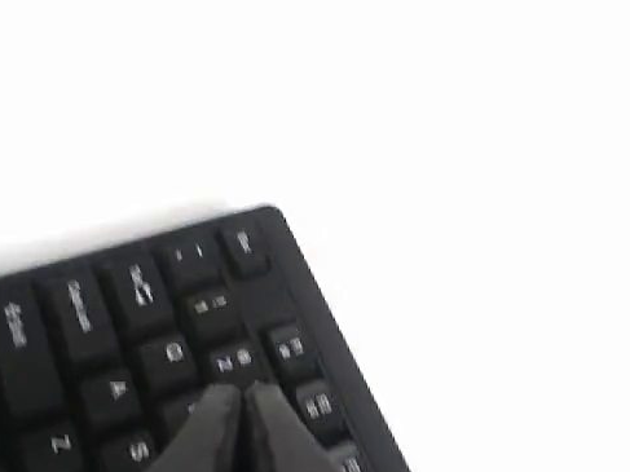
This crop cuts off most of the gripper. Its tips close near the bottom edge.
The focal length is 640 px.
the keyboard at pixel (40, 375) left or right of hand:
left
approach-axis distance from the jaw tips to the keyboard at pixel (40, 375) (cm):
6
